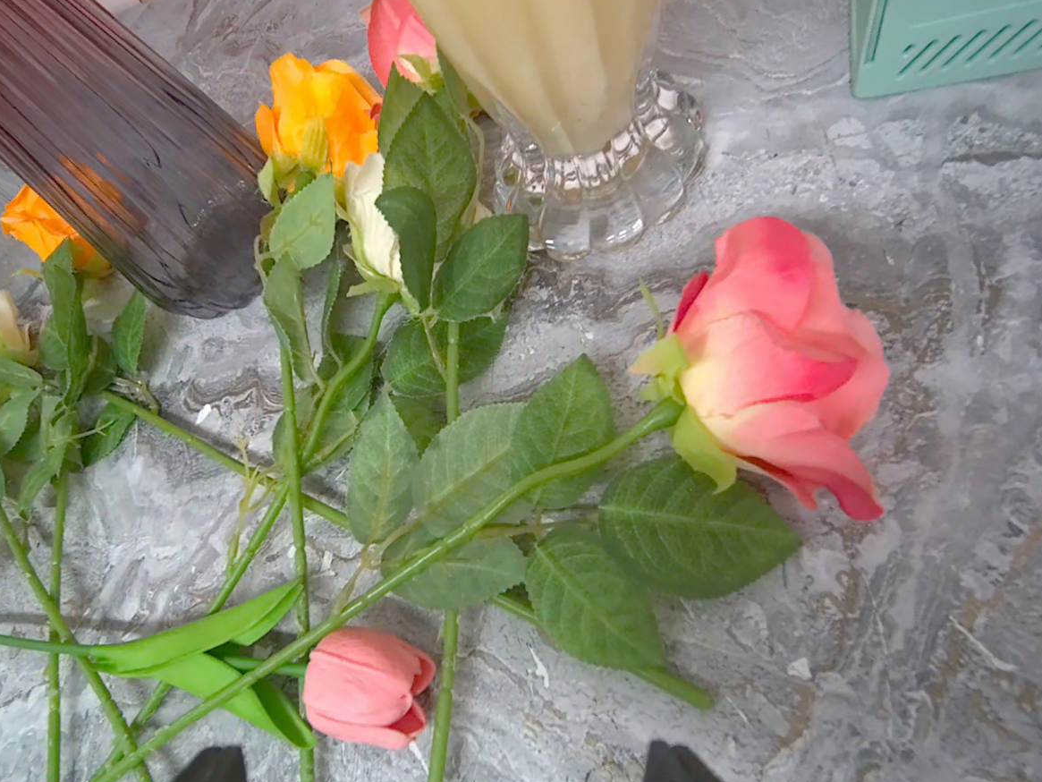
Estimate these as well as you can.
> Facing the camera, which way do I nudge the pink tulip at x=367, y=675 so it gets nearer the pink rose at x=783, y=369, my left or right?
left
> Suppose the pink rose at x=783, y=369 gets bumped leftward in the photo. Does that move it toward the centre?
yes
